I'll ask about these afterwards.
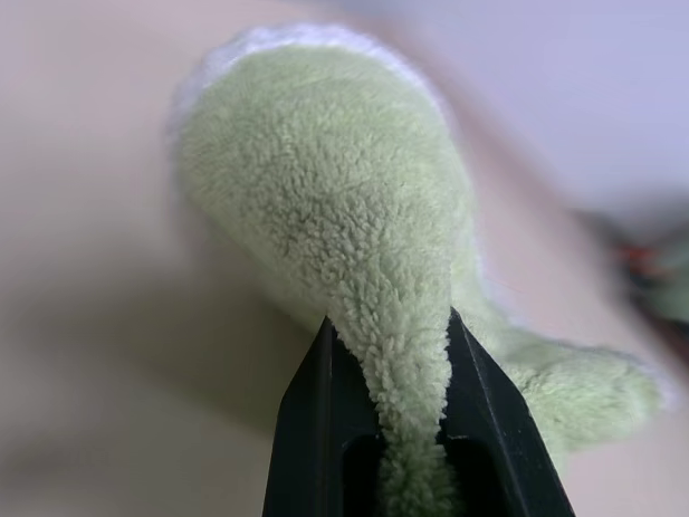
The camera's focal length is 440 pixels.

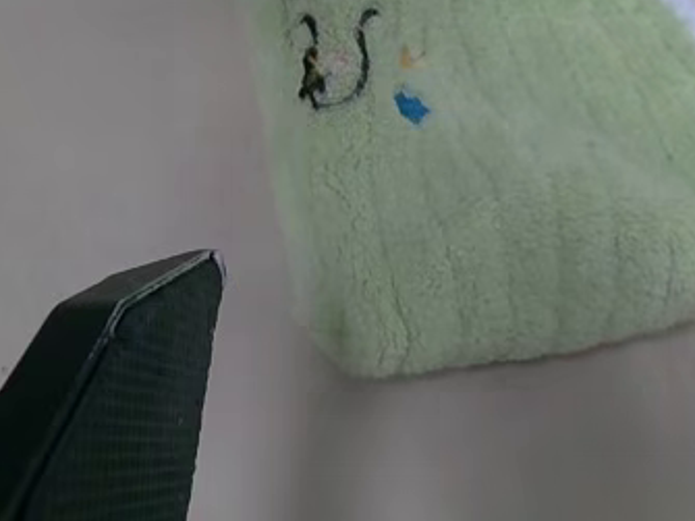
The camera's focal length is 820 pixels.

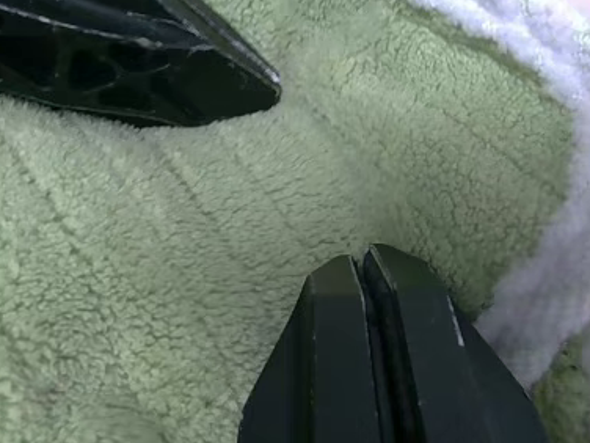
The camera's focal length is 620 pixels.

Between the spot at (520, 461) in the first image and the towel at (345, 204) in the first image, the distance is 0.044 m.
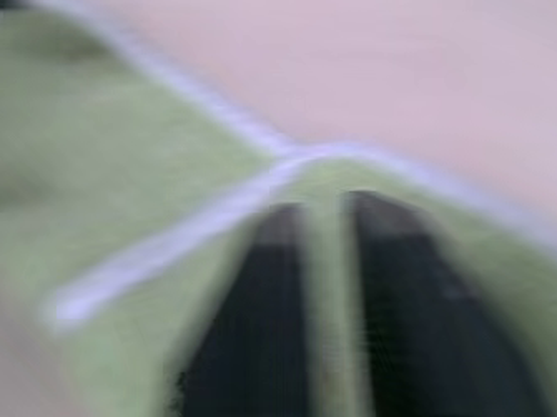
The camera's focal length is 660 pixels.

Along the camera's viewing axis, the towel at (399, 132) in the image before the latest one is 0.103 m out.
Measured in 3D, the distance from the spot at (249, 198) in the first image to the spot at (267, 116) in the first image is 0.018 m.
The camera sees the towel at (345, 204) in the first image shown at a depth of 0.070 m.
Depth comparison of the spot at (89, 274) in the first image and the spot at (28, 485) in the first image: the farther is the spot at (89, 274) in the first image.
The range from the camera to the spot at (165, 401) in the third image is 0.078 m.
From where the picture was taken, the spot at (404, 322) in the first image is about 0.064 m away.
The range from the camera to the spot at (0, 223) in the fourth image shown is 0.228 m.
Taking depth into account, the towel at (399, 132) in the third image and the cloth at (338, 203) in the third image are 0.016 m apart.
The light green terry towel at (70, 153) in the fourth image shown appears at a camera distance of 0.250 m.
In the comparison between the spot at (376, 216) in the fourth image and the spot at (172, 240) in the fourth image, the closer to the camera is the spot at (376, 216) in the fourth image.
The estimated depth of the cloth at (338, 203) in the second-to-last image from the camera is 0.101 m.
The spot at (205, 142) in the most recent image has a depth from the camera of 0.249 m.
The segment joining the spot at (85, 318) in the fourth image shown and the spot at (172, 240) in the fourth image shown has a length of 0.038 m.
